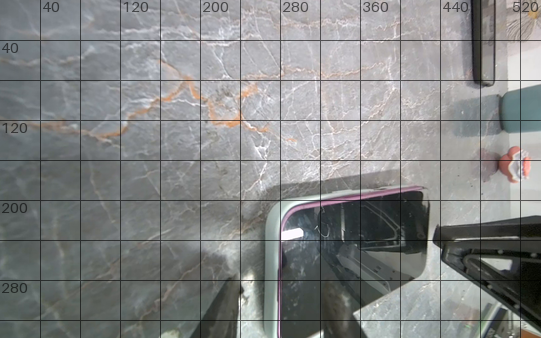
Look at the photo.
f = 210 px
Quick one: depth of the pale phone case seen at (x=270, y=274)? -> 4.2 in
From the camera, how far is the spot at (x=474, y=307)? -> 11.9 in
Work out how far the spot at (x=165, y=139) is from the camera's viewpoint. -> 3.5 in
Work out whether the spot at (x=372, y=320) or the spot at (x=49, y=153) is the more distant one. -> The spot at (x=372, y=320)
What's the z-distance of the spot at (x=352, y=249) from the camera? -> 5.0 in
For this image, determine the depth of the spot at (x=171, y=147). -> 3.6 in
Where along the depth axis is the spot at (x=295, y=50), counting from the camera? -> 4.9 in
